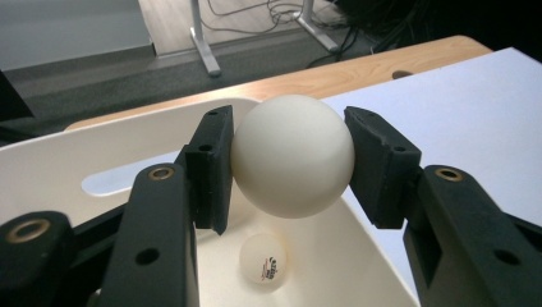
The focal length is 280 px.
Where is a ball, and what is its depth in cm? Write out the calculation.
Location: (262, 253)
Edge pixels: (239, 259), (285, 259)
Span in pixels = 285 - 239 = 46 px
True span ≈ 3.9 cm
Distance = focal length · true span / span in pixels = 280 · 3.9 / 46 = 23.7 cm
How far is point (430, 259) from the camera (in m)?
0.071
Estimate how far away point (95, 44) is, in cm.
151.5
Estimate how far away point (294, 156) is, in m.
0.090
